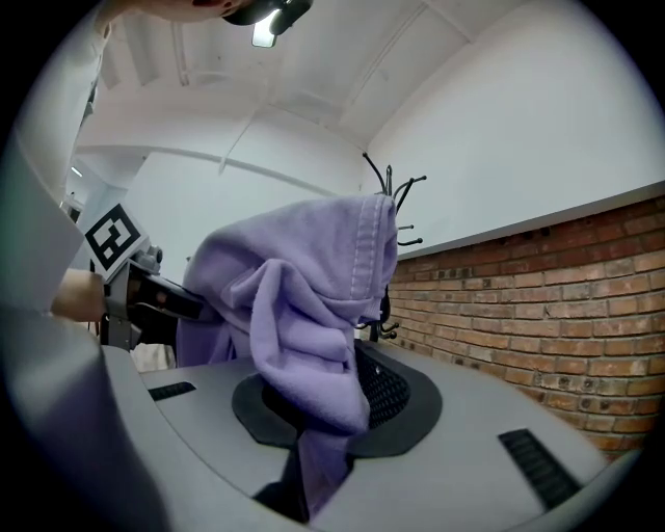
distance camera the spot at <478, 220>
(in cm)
Roughly 46.9 cm from the viewpoint.

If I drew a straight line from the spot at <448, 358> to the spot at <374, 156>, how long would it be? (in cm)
Approximately 187.7 cm.

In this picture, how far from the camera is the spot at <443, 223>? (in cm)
It's about 63.0 cm away.

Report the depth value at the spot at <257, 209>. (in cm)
The spot at <257, 209> sits about 128.3 cm away.

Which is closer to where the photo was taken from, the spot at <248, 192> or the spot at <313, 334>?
The closer one is the spot at <313, 334>.

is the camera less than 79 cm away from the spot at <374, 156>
no

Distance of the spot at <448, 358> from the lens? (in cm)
About 56.1 cm.

